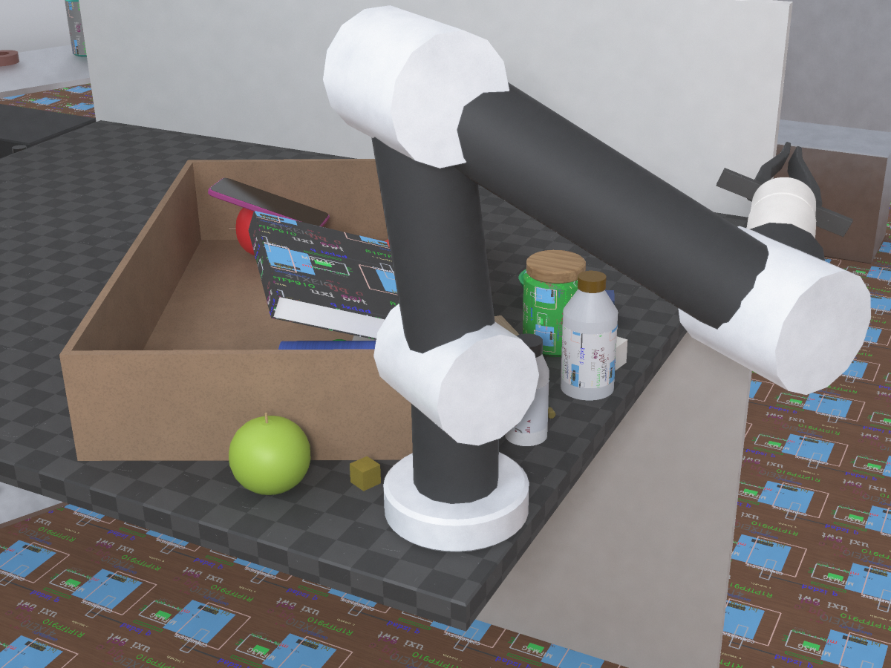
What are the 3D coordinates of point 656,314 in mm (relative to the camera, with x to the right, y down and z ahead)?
(263, -25, 1517)

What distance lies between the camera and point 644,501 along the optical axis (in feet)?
6.92

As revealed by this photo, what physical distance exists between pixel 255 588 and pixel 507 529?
5.007 ft

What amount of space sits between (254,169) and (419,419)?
0.75 meters

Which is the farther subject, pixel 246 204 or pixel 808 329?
pixel 246 204

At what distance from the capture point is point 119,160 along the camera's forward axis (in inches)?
82.69

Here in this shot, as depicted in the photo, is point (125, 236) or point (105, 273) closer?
point (105, 273)

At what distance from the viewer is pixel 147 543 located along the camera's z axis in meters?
2.65

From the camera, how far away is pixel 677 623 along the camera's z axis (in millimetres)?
2182

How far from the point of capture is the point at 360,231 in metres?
1.75

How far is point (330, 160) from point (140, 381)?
607 millimetres

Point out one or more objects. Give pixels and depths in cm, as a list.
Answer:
- jar (549,295): 137.5 cm
- book (323,275): 129.6 cm

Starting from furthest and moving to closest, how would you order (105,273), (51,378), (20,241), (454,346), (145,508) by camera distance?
(20,241), (105,273), (51,378), (145,508), (454,346)

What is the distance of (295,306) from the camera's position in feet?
3.99

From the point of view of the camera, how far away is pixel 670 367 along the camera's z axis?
1.98m

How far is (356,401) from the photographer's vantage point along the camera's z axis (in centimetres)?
119.0

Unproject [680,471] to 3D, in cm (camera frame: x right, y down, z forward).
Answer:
(39.6, 23.2, 205.0)

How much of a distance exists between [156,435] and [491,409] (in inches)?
14.69
